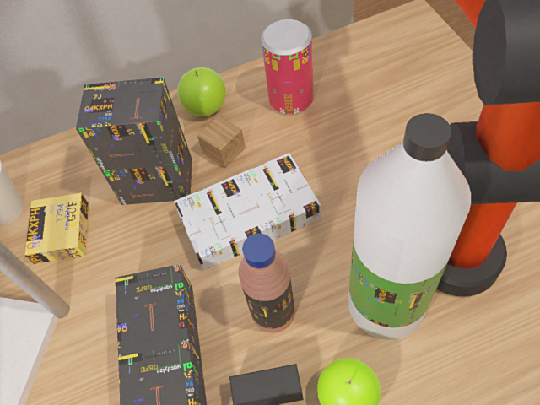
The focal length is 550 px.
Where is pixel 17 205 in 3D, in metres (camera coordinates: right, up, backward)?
(-0.341, -0.004, -0.736)

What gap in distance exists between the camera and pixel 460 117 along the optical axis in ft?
2.529

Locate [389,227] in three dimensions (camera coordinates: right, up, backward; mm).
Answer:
(91, -19, -421)

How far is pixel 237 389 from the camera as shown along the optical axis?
0.561 m

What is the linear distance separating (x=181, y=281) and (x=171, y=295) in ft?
0.063

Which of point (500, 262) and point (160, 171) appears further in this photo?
point (160, 171)

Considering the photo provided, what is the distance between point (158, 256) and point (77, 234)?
10.6 centimetres

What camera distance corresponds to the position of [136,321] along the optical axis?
0.581 meters

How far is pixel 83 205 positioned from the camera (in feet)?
2.393

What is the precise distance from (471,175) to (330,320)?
9.95 inches

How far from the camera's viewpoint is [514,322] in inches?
24.18

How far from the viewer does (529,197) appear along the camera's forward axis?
0.476m

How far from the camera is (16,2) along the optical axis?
89.3cm

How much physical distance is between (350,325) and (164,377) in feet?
0.708

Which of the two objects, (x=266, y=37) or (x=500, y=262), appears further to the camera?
(x=266, y=37)

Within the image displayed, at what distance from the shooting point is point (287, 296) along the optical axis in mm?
568

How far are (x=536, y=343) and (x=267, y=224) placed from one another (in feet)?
1.055

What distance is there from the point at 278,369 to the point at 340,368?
6.4 cm

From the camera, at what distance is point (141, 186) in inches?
27.83

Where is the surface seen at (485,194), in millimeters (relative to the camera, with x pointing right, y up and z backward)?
(183, 7, -472)
